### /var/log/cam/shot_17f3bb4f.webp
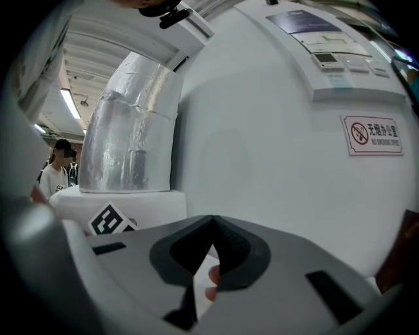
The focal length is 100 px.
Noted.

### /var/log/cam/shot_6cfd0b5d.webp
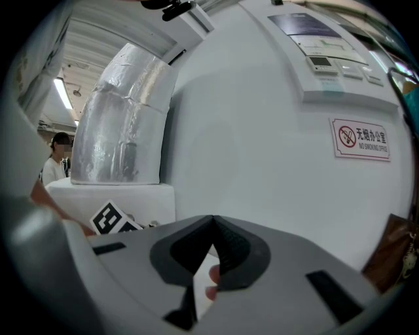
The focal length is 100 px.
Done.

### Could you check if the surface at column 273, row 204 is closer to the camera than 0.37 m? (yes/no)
Yes.

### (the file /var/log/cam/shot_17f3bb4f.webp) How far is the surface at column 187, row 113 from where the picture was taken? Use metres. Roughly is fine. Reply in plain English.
It's 0.55 m away.

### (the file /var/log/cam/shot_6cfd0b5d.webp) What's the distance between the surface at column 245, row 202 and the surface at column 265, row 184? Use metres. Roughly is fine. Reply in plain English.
Estimated: 0.08 m.

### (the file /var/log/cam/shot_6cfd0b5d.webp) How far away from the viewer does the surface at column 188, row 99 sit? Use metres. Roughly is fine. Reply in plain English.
I'd say 0.49 m.

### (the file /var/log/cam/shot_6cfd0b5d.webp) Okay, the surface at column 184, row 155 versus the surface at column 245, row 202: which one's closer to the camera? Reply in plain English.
The surface at column 245, row 202.

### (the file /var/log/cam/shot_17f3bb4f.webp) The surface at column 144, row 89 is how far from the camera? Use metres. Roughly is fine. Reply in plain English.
The depth is 0.32 m.

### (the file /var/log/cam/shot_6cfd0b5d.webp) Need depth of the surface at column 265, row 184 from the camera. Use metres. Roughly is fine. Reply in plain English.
Somewhere near 0.25 m.

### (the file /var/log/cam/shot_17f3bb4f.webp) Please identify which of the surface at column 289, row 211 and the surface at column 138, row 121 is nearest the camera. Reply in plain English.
the surface at column 289, row 211

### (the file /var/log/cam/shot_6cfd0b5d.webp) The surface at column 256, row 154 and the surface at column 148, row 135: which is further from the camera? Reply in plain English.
The more distant is the surface at column 148, row 135.

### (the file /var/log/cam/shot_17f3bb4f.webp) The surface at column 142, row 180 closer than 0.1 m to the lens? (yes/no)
No.

